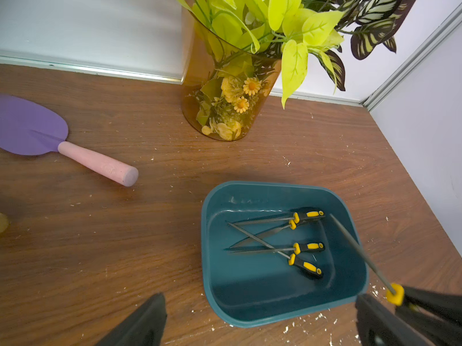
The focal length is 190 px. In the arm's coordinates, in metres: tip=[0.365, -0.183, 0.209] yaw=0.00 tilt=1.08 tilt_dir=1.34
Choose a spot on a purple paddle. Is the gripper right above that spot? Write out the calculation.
Purple paddle: at (35, 126)
Going straight down, the gripper lands at: (198, 312)
Gap right in the image: about -0.246 m
Gap up in the image: about 0.197 m
Image right, in the arm's axes = (cos(yaw), sin(yaw)) = (cos(0.00), sin(0.00)) = (1.000, 0.000)
Image up, in the arm's axes = (-sin(yaw), cos(yaw)) = (0.000, 1.000)
Move = gap right * image right + gap up * image up = -0.246 * (1.000, 0.000) + 0.197 * (0.000, 1.000) = (-0.246, 0.197) m
New position = tip + move = (0.365, -0.183) + (-0.246, 0.197) = (0.119, 0.014) m
Distance to move = sqrt((-0.246)^2 + 0.197^2) = 0.315 m
Lined up (within 0.02 m)? 0.315 >= 0.02, so no
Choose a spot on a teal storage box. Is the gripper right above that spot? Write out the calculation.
Teal storage box: at (258, 291)
Going straight down, the gripper lands at: (198, 312)
Gap right in the image: about 0.080 m
Gap up in the image: about 0.025 m
Image right, in the arm's axes = (cos(yaw), sin(yaw)) = (cos(0.00), sin(0.00)) = (1.000, 0.000)
Image up, in the arm's axes = (-sin(yaw), cos(yaw)) = (0.000, 1.000)
Move = gap right * image right + gap up * image up = 0.080 * (1.000, 0.000) + 0.025 * (0.000, 1.000) = (0.080, 0.025) m
New position = tip + move = (0.365, -0.183) + (0.080, 0.025) = (0.445, -0.158) m
Distance to move = sqrt(0.080^2 + 0.025^2) = 0.084 m
Lined up (within 0.02 m)? 0.084 >= 0.02, so no
